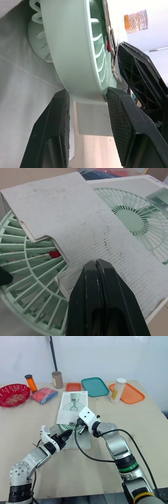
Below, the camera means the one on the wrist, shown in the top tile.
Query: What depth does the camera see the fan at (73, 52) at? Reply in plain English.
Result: Approximately 6.8 cm.
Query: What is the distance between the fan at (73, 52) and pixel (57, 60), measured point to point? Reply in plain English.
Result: I'd say 1.0 cm.
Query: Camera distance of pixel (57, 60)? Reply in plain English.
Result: Looks like 7.2 cm.
